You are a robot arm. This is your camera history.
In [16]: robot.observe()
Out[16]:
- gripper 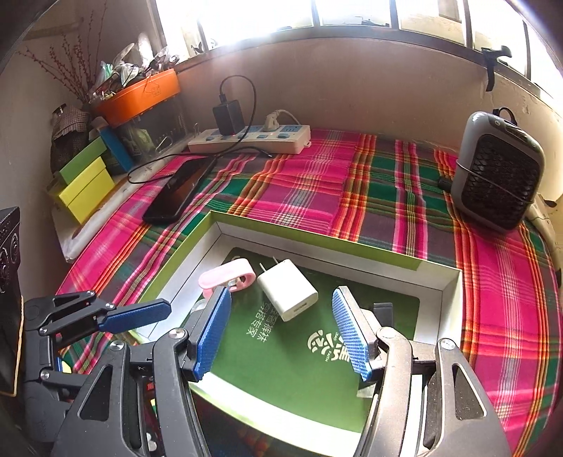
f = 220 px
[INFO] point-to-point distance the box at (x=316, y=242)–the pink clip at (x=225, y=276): 8.0 cm.
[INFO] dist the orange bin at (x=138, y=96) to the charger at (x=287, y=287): 51.2 cm.
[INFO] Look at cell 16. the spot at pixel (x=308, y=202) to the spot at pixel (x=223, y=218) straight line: 10.1 cm.
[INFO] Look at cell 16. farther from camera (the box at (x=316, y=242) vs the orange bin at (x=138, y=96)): The orange bin.
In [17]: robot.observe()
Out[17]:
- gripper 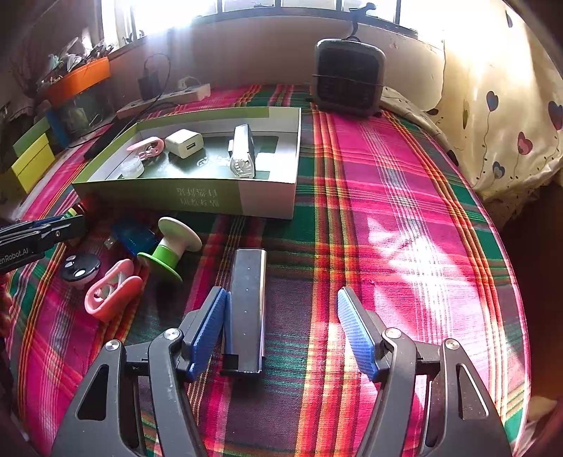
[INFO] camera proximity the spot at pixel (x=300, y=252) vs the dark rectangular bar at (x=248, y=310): The dark rectangular bar at (x=248, y=310).
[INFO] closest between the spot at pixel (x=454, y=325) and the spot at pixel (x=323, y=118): The spot at pixel (x=454, y=325).
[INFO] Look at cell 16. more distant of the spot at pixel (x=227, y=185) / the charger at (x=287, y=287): The spot at pixel (x=227, y=185).
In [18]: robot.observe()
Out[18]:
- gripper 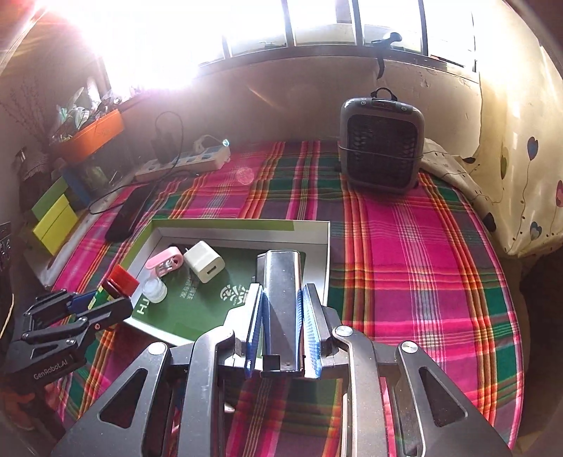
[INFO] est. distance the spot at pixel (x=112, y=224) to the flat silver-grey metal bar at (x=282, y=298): 39.4 cm.
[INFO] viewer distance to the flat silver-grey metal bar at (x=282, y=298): 11.6 cm.
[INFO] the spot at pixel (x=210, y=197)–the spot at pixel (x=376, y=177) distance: 25.8 cm.
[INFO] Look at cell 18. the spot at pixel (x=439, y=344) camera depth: 13.7 cm.
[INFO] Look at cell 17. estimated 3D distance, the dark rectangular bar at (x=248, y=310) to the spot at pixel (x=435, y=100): 56.0 cm.
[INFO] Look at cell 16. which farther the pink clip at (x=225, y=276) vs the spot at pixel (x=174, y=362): The pink clip at (x=225, y=276).
